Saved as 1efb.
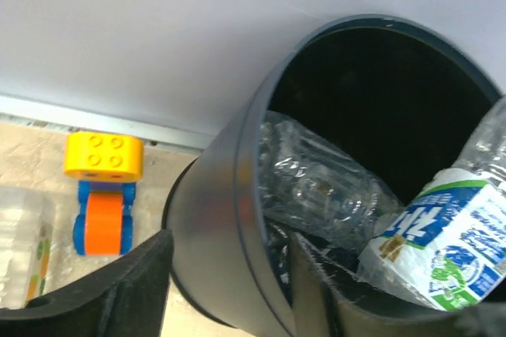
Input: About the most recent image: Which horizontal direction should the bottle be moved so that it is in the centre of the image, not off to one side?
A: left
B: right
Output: A
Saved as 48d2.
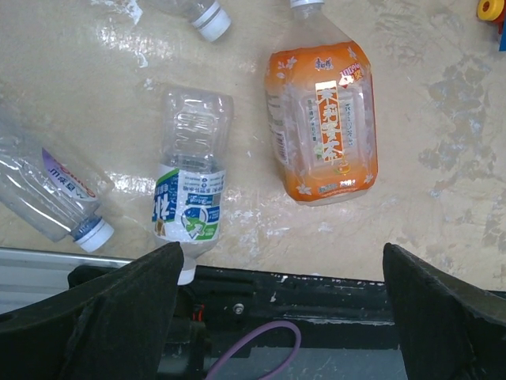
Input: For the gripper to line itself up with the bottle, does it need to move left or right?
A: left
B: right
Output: A
